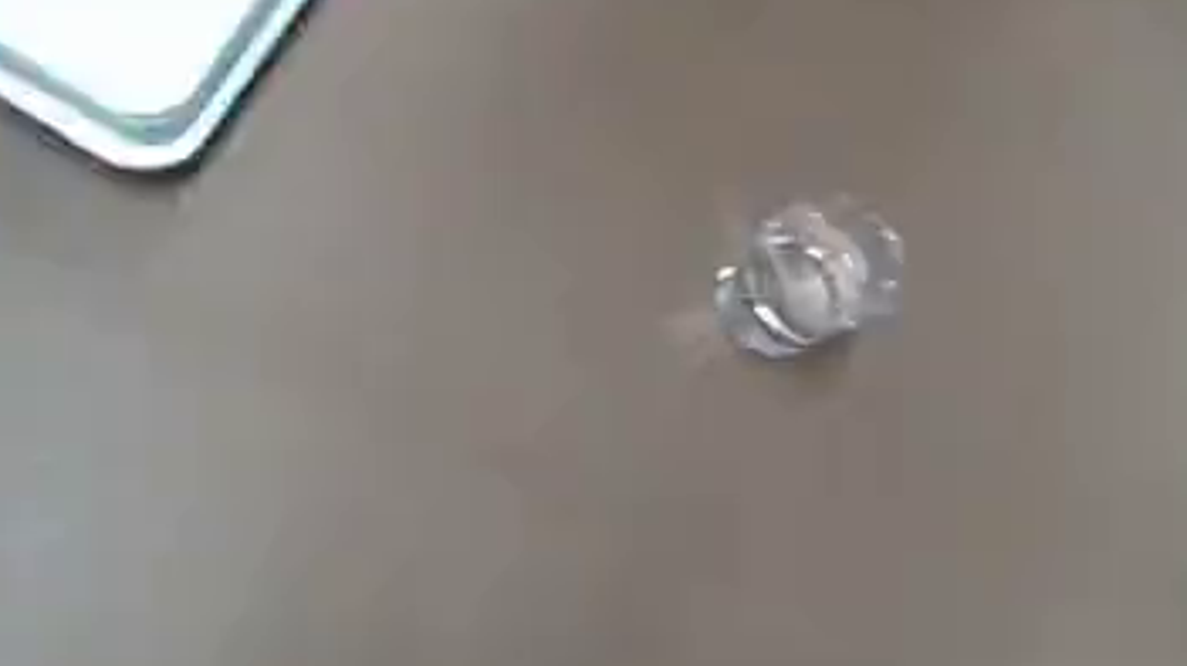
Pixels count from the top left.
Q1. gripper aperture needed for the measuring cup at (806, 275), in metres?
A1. Roughly 0.057 m.

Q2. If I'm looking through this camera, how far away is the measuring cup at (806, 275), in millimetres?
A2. Roughly 489 mm.

